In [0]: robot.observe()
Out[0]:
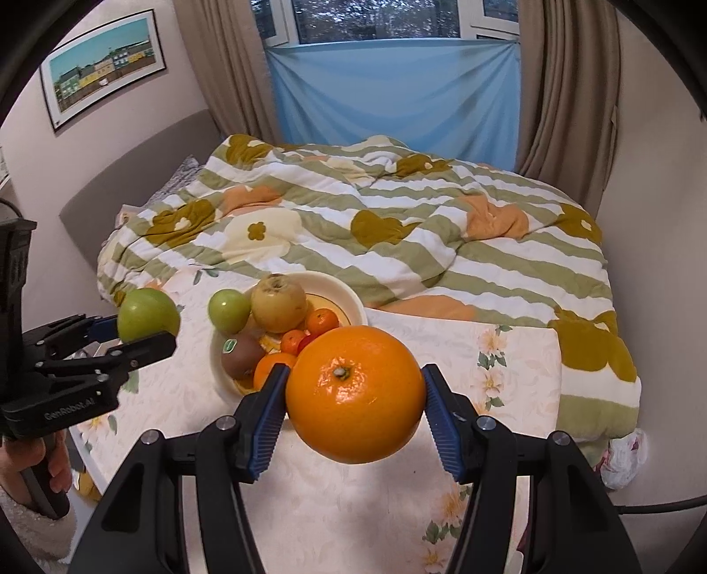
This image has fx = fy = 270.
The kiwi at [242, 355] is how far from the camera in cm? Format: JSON {"estimate_cm": 27.7}
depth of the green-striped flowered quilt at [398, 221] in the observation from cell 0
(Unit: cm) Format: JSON {"estimate_cm": 76.7}
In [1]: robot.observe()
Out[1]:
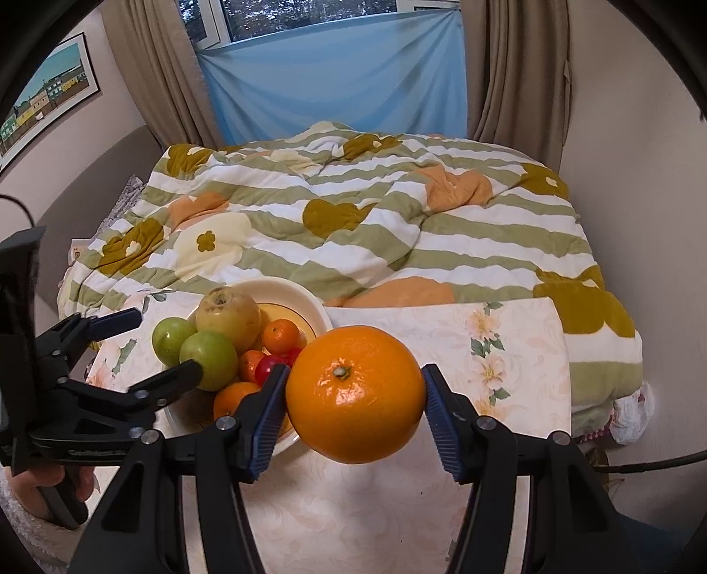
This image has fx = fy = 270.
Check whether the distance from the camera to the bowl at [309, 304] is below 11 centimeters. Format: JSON {"estimate": false}
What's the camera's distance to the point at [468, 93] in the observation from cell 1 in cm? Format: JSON {"estimate_cm": 85.5}
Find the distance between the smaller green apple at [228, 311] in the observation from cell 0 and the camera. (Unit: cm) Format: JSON {"estimate_cm": 29.4}
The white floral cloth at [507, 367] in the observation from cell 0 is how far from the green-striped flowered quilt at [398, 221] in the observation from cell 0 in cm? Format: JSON {"estimate_cm": 58.5}
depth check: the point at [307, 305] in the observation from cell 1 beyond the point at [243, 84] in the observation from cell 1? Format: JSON {"estimate": false}
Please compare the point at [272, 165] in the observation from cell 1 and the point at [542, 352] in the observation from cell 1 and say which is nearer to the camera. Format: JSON {"estimate": "point at [542, 352] in the observation from cell 1"}
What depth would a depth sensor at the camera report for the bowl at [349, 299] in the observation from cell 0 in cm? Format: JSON {"estimate_cm": 33.1}
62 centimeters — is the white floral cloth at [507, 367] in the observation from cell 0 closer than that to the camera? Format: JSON {"estimate": true}
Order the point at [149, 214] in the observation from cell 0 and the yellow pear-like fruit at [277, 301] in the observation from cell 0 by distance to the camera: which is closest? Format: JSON {"estimate": "yellow pear-like fruit at [277, 301] in the observation from cell 0"}
